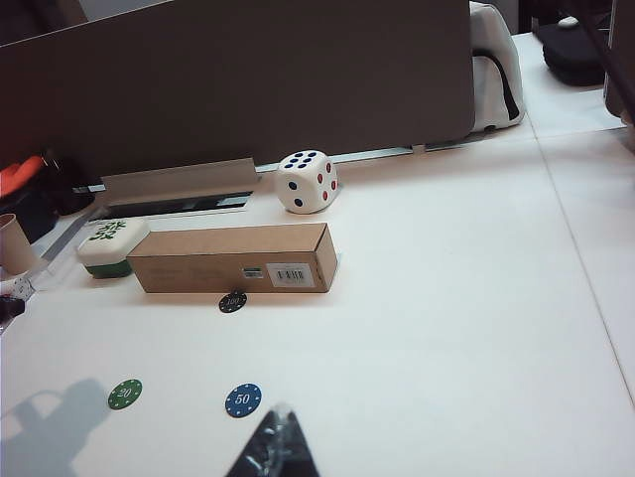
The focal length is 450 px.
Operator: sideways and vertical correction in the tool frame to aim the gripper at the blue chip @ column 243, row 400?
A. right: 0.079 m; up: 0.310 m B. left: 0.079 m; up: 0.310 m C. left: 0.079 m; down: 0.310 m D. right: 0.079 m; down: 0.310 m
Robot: C. left: 0.079 m; down: 0.310 m
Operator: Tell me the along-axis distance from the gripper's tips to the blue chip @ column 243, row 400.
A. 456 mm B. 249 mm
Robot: B. 249 mm
